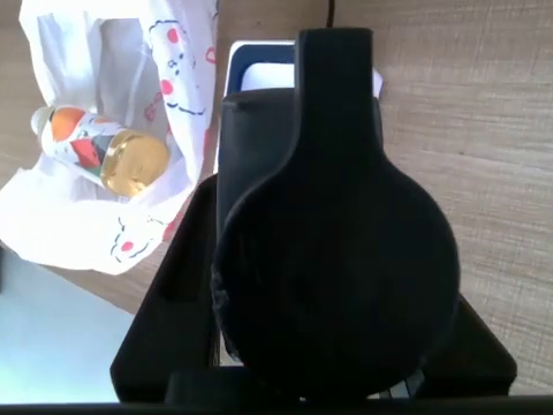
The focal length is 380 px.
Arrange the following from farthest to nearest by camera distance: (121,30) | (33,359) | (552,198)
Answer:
1. (33,359)
2. (121,30)
3. (552,198)

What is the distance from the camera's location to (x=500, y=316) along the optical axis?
9.33 inches

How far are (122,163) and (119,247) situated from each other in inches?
2.98

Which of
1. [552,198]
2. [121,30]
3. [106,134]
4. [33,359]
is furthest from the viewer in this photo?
[33,359]

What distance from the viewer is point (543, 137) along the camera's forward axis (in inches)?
9.23

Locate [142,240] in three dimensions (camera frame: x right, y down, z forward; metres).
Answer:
(-0.120, 0.029, 0.327)

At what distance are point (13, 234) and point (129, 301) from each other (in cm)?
12.7

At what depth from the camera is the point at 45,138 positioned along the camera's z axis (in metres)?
0.37

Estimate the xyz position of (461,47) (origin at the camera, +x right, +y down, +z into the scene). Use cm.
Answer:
(12.3, -10.6, 25.8)

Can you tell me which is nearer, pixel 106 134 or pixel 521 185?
pixel 521 185

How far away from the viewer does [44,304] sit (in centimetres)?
164.2

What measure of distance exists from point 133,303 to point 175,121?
201 mm

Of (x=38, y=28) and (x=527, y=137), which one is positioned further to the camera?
(x=38, y=28)

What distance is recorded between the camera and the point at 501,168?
0.796ft

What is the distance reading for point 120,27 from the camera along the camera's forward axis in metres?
0.40

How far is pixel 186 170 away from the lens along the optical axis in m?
0.29

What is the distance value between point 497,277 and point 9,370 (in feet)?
7.17

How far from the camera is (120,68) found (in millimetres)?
402

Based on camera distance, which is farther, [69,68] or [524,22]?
[69,68]

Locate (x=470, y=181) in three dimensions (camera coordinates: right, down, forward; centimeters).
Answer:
(12.4, -1.7, 25.0)

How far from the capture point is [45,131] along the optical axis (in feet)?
1.21

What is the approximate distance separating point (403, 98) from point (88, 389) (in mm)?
1677

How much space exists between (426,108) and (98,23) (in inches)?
13.79
